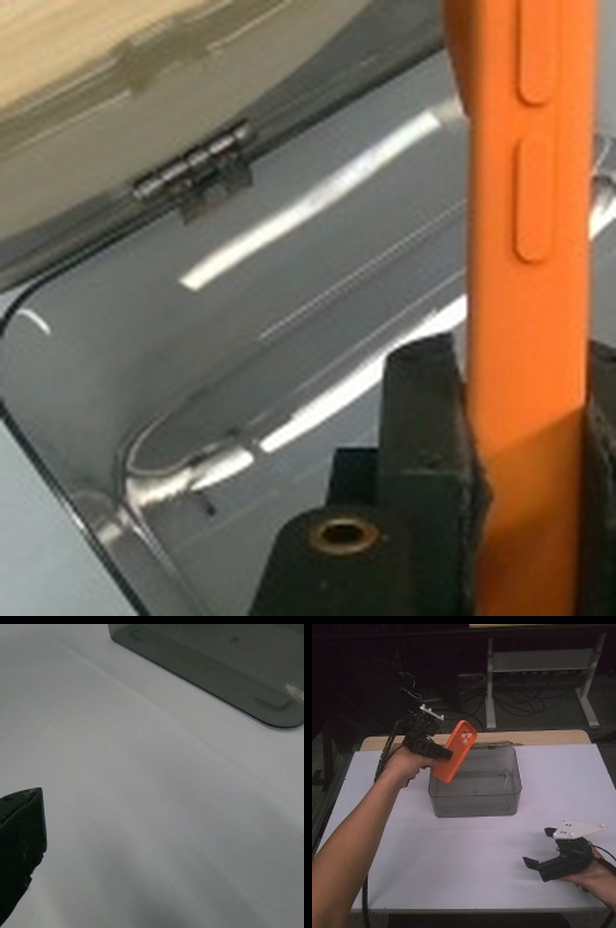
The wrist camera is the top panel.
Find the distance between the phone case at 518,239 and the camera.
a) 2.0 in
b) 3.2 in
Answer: b) 3.2 in
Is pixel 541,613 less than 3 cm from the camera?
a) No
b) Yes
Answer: a) No
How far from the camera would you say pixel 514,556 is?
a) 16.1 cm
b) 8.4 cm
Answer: b) 8.4 cm
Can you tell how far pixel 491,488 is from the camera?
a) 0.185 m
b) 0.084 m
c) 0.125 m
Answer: b) 0.084 m
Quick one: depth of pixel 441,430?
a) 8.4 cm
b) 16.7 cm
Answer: a) 8.4 cm
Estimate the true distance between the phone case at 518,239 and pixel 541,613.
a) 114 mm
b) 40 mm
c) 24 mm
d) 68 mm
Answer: b) 40 mm
